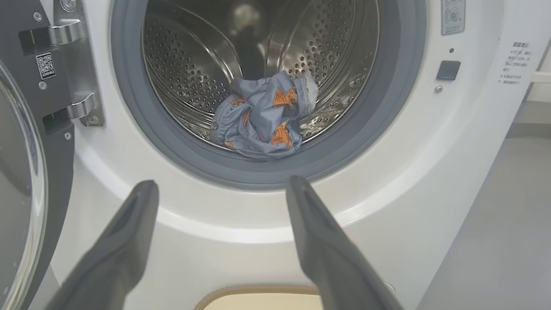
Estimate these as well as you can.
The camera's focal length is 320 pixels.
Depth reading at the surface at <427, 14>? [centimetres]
35.0
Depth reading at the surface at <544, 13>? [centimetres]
34.7
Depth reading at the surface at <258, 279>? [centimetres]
49.0
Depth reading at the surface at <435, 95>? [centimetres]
39.7
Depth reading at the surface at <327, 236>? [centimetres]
7.9
